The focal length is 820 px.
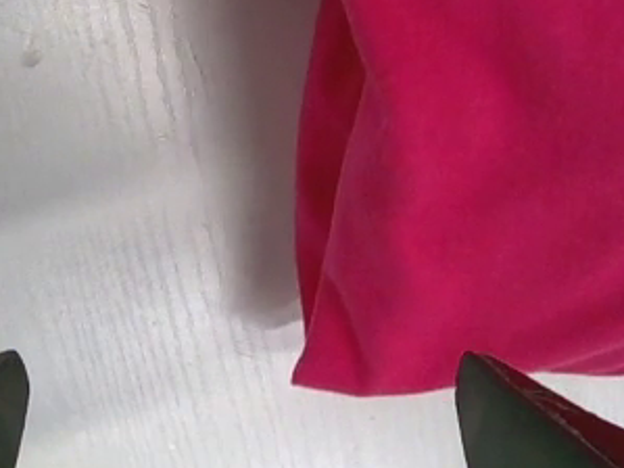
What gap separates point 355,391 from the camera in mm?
206

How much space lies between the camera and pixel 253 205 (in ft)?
0.73

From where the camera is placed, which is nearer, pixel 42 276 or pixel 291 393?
pixel 42 276

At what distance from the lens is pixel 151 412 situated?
0.737ft

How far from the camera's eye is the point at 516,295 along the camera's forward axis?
0.19 m

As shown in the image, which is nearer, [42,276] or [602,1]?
[602,1]

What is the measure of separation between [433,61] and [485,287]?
0.181 feet

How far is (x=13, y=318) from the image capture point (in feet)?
0.67

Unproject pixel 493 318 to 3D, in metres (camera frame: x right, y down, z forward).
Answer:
(0.042, 0.020, 0.194)

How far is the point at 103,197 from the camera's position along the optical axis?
20.4 centimetres

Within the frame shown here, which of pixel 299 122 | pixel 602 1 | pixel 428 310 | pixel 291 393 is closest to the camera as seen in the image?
pixel 602 1

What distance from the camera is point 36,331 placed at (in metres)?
0.21

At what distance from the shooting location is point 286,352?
9.34 inches

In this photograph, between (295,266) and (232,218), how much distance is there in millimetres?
24

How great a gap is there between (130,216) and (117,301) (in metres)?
0.02

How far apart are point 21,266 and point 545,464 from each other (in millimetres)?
141

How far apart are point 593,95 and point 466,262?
0.143 ft

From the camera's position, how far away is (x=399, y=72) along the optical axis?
0.16m

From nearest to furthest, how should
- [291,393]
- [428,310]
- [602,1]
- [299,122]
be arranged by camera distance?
[602,1] < [428,310] < [299,122] < [291,393]

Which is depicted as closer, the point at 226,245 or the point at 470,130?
the point at 470,130

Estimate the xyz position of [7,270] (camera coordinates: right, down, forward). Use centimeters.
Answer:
(-7.6, 0.9, 19.9)

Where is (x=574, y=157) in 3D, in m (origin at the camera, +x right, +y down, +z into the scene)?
(0.054, -0.015, 0.174)

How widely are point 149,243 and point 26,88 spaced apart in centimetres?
4.9
